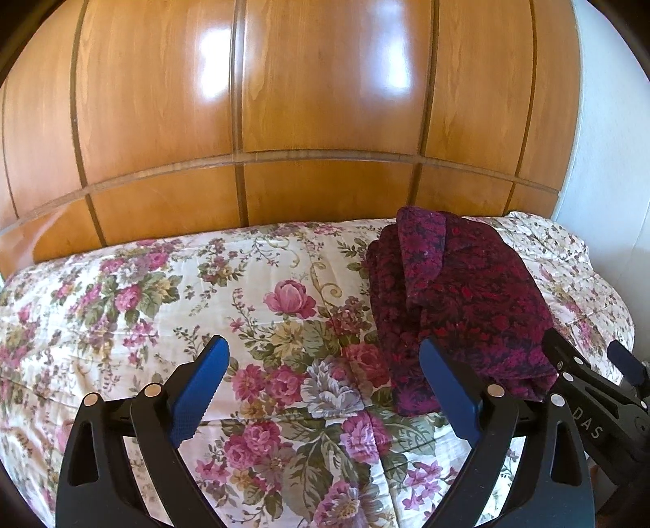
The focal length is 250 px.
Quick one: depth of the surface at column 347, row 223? 50.9 centimeters
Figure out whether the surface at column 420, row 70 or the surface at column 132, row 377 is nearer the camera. The surface at column 132, row 377
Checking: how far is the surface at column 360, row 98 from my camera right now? 40.2 centimeters
